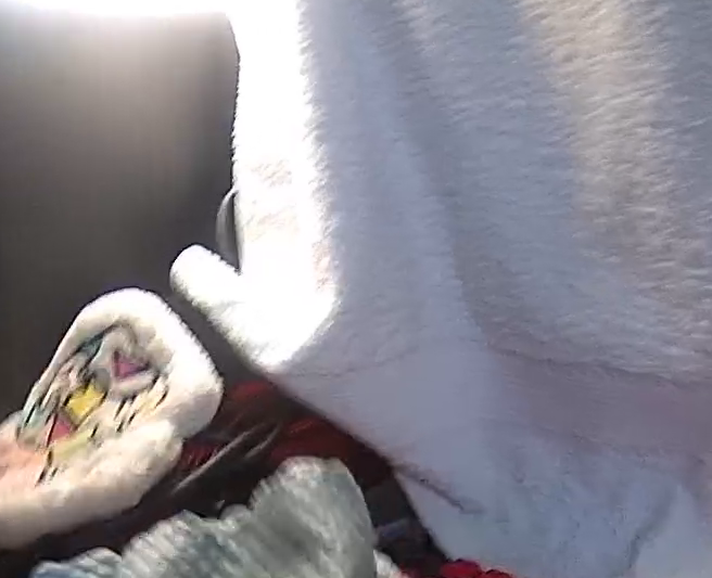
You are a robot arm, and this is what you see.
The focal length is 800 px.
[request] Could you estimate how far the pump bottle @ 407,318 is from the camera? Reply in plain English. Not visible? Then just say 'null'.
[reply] null
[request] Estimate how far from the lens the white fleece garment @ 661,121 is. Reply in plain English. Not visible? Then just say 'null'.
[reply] The estimated depth of the white fleece garment @ 661,121 from the camera is 271 mm.
